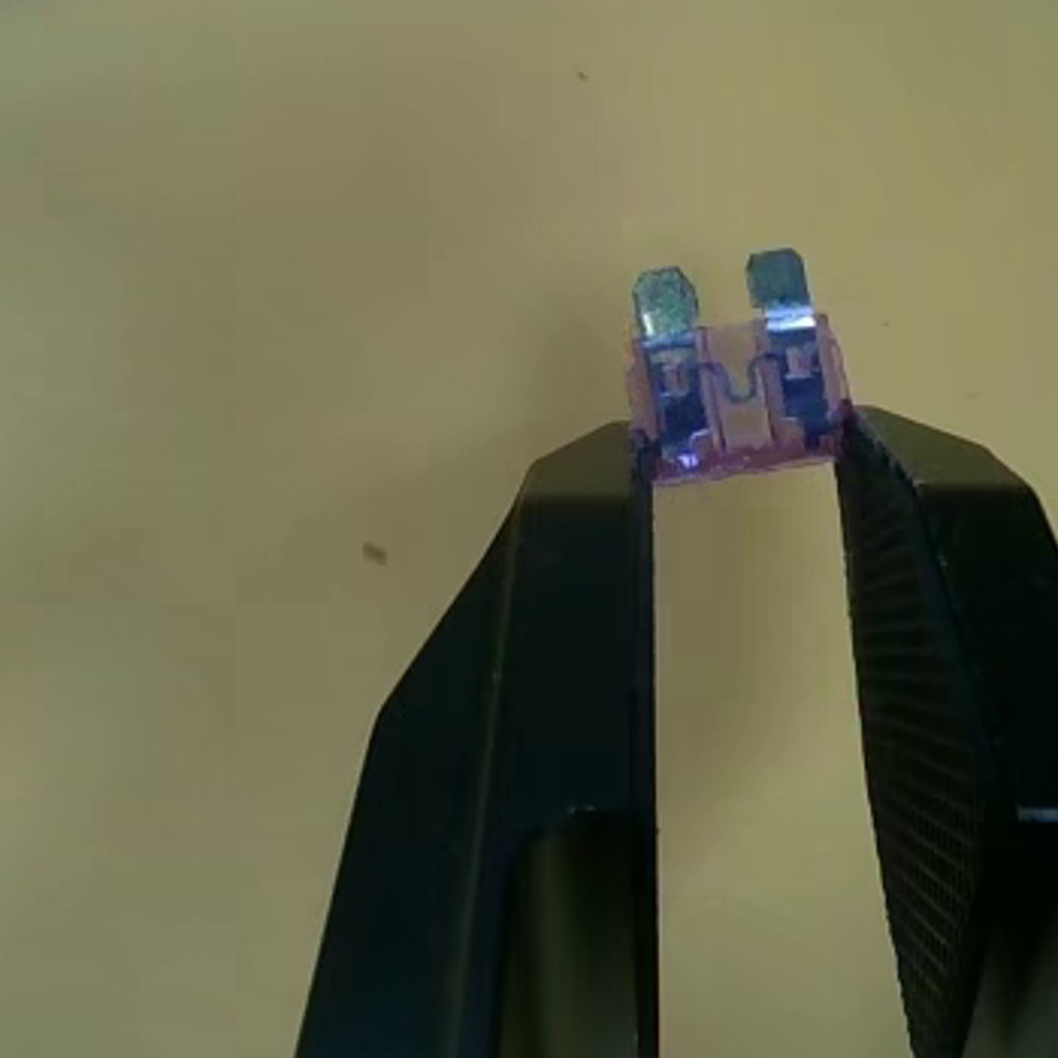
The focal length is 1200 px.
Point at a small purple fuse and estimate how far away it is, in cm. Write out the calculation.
Pixel: (733, 394)
Edge pixels: (629, 383), (835, 349)
Apparent size = √((835 − 629)² + (383 − 349)²) = 209 px
Real size ≈ 1.8 cm
Distance from the camera = focal length × real size / apparent size = 1200 × 1.8 / 209 = 10.3 cm
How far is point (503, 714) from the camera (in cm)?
6.4
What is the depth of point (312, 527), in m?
0.123
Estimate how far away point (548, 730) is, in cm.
6.3
